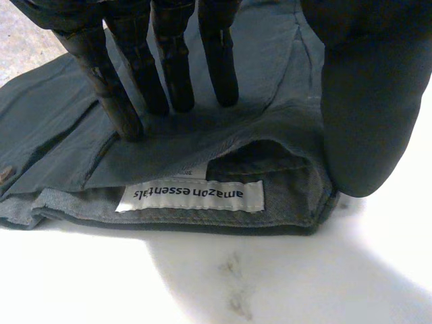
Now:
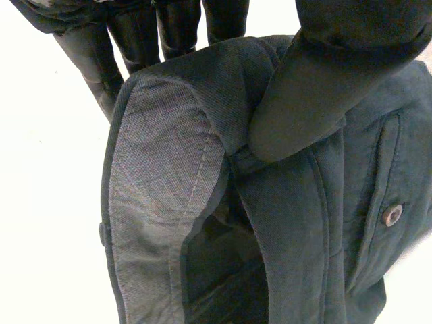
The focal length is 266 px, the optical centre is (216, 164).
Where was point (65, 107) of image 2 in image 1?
out of view
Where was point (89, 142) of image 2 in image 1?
out of view
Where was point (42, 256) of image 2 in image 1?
out of view
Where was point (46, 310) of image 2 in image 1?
out of view
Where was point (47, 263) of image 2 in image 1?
out of view
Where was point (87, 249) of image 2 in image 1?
out of view
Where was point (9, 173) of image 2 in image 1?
out of view
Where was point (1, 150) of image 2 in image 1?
out of view
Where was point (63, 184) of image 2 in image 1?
out of view
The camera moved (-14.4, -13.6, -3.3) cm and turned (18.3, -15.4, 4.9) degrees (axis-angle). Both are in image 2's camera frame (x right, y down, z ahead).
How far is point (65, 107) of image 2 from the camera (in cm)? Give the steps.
In image 1: out of view, so can't triangulate
Depth ≈ 60.4 cm
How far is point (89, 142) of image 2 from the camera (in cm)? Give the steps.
In image 1: out of view, so can't triangulate
Depth ≈ 62.6 cm
